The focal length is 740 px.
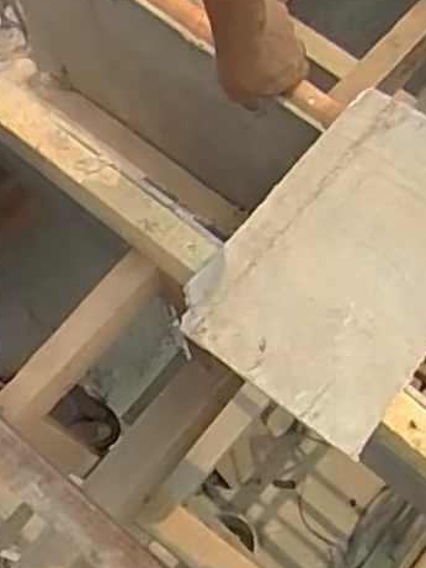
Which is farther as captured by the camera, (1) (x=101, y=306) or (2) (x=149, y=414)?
(2) (x=149, y=414)

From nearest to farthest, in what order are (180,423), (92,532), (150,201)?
(92,532), (150,201), (180,423)

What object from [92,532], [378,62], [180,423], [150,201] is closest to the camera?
[92,532]

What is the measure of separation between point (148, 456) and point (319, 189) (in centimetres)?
43.3

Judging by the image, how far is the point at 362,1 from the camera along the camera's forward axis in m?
1.835

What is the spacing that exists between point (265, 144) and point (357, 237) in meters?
0.210

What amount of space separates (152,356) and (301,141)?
151.9 cm

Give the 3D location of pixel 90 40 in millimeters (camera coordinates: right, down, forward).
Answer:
(-151, -305, 955)

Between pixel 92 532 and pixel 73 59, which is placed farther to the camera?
pixel 73 59

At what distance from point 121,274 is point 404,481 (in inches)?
16.76

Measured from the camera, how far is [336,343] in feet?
2.012

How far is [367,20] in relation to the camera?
6.093 ft

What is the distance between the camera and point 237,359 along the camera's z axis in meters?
0.616

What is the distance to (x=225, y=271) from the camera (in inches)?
25.80

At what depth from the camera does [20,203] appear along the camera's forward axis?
1.133 metres

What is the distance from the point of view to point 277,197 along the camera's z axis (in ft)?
2.238

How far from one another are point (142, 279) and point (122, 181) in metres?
0.097

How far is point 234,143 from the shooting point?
2.896ft

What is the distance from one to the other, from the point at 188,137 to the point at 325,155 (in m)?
0.310

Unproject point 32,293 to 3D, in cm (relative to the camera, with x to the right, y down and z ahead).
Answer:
(-36.3, 2.1, 154.7)

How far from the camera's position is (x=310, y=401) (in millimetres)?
603

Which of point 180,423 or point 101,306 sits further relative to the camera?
point 180,423

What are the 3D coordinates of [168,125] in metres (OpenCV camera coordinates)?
(-0.058, -0.209, 0.994)
